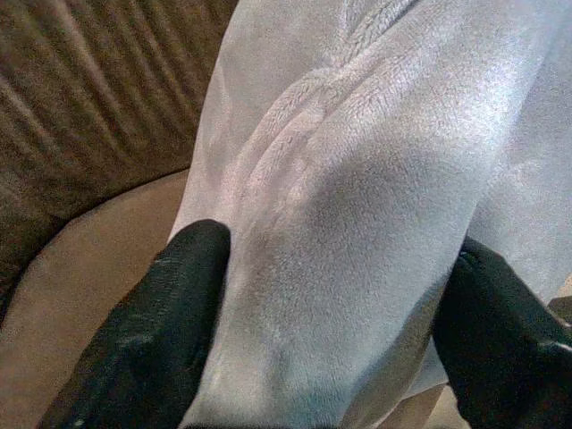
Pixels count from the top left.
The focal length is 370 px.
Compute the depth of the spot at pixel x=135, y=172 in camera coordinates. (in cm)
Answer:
~53.4 cm
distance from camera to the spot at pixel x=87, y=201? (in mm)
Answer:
~529 mm
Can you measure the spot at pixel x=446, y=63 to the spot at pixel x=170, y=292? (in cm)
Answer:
~6.8 cm
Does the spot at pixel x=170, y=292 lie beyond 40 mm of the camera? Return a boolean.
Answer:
true
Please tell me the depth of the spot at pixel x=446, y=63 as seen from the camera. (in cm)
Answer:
~7.0 cm
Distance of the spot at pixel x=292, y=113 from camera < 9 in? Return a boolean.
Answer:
true
